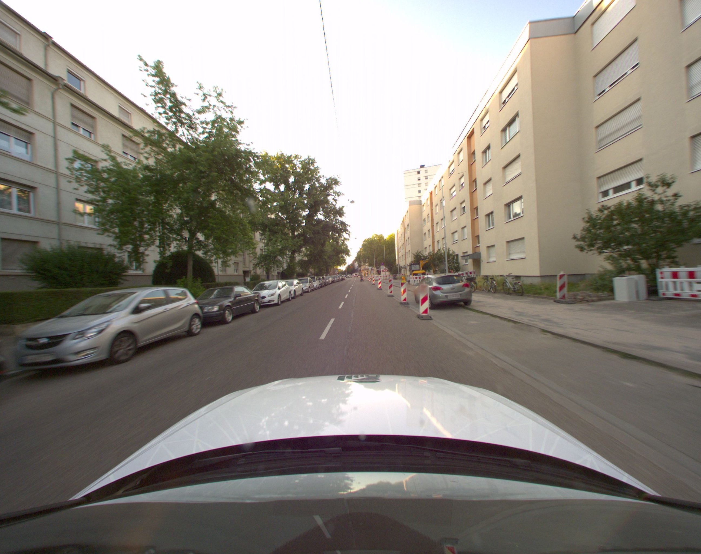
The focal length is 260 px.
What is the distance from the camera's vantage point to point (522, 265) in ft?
58.1

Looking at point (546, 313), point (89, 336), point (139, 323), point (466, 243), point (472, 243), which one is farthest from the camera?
point (466, 243)

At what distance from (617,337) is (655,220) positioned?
840 centimetres

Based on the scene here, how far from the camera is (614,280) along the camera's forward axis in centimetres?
997

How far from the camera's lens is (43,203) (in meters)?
15.0

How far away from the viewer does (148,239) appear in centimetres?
1360

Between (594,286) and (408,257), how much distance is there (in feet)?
154

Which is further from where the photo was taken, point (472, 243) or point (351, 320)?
point (472, 243)

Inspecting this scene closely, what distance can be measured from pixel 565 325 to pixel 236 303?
10489 millimetres

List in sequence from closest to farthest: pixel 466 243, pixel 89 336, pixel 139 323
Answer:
1. pixel 89 336
2. pixel 139 323
3. pixel 466 243

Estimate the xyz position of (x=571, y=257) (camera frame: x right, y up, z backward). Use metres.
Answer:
(12.90, 1.04, -15.64)

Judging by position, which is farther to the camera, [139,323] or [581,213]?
[581,213]

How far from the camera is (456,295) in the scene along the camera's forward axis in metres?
10.8

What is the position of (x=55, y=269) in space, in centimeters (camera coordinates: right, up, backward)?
(-1343, 25, -1176)

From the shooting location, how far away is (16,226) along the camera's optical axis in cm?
1376

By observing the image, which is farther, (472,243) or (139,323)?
(472,243)

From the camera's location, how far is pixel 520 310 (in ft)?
30.1

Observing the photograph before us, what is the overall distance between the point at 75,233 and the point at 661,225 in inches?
1199

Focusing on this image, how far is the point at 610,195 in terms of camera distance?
13914 mm

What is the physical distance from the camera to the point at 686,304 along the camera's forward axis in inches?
318

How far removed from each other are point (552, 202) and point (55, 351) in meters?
21.0

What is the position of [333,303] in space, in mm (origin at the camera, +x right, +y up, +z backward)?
(-1211, -1519, -14189)

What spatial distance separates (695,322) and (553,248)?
10891 mm
